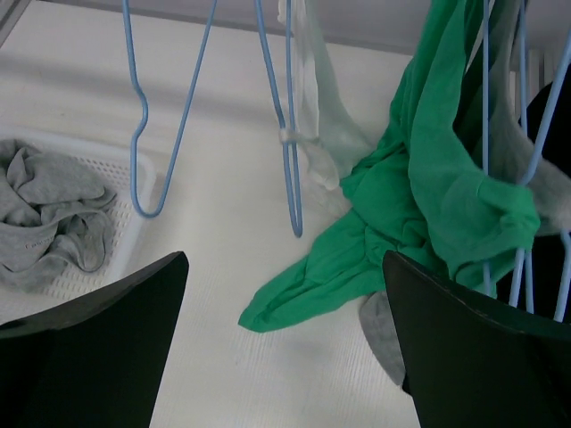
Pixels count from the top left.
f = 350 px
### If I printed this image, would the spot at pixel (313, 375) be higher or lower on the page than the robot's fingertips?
lower

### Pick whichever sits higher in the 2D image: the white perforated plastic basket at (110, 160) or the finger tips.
the white perforated plastic basket at (110, 160)

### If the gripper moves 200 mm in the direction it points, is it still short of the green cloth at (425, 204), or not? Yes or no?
no

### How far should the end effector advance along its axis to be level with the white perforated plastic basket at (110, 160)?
approximately 29.4 cm

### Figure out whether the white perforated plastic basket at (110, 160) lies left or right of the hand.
left

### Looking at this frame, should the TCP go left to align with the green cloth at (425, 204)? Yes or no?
no

